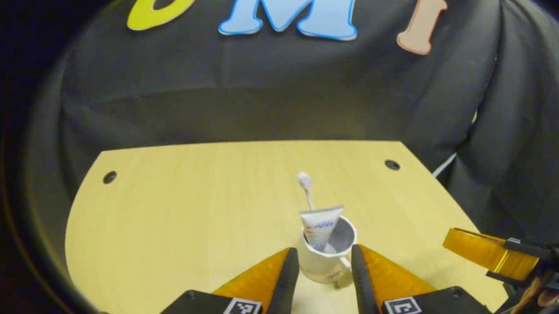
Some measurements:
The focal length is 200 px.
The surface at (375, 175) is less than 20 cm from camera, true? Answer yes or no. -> No
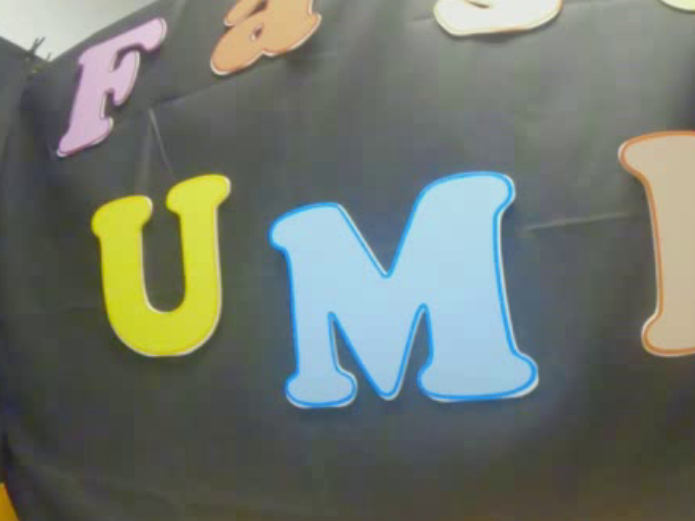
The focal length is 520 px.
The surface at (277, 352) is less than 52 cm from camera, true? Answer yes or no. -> No
